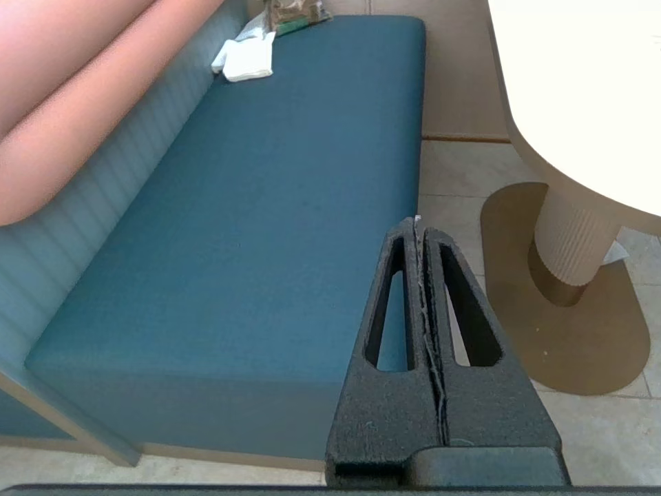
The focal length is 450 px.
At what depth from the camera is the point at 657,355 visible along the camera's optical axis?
1077 mm

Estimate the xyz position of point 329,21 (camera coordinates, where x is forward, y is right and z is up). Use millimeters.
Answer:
(1357, 1, 675)

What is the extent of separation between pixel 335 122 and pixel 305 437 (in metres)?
0.625

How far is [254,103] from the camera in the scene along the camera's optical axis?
1064 millimetres

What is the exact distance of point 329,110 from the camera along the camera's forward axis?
100.9 cm

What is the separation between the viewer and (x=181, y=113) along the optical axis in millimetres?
1036

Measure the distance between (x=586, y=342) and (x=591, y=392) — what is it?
5.32 inches

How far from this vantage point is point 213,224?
2.612ft

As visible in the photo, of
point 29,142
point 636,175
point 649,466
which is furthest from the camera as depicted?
point 649,466

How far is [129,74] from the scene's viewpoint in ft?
2.429

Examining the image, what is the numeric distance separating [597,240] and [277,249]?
0.731 metres

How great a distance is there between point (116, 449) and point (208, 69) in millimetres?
873

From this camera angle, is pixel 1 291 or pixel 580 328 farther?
pixel 580 328

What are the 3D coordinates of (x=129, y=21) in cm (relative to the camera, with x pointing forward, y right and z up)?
(74.1, -31.0, 35.3)

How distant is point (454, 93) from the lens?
1.629m

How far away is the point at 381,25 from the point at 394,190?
2.404ft

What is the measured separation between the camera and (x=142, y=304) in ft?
2.272

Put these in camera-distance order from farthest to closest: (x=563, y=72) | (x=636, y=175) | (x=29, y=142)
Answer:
(x=29, y=142), (x=563, y=72), (x=636, y=175)

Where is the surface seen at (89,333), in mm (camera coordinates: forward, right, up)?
(669, -335, -119)

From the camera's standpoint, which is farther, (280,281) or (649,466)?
(649,466)

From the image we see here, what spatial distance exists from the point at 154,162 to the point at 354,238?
18.35 inches

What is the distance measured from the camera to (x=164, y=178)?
90.4 cm

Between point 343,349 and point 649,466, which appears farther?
point 649,466
